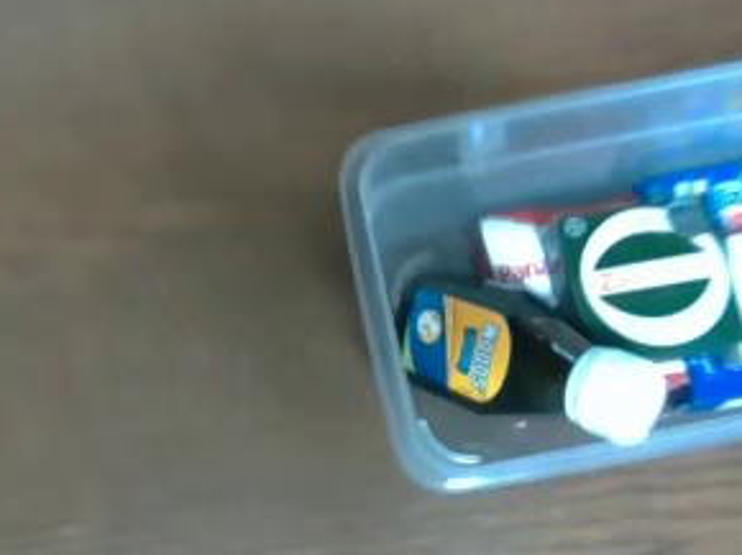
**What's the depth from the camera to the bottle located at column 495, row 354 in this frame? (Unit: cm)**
31.2

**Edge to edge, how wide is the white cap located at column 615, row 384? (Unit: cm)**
3.2

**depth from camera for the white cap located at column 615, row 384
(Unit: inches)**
11.0

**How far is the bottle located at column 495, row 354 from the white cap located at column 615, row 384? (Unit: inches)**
1.9

